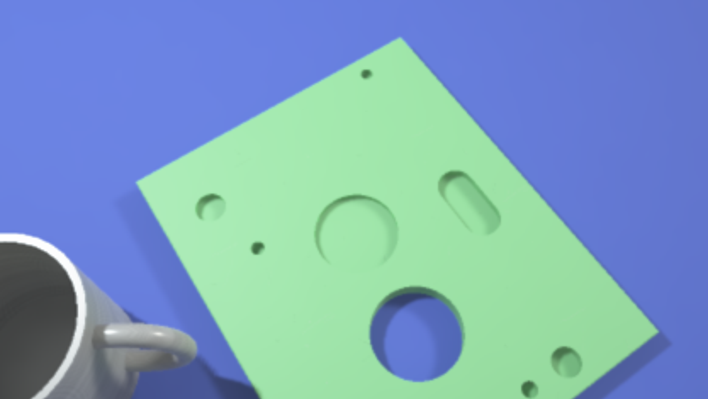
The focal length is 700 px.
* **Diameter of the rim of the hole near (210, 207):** 16 mm
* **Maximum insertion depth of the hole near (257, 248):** 6 mm
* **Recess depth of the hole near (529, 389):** 6 mm
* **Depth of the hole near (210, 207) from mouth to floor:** 5 mm
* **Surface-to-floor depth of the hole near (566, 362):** 6 mm
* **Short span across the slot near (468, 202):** 20 mm
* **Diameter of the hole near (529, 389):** 8 mm
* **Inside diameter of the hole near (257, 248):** 7 mm
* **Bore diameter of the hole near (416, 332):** 47 mm
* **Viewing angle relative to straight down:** 25 degrees
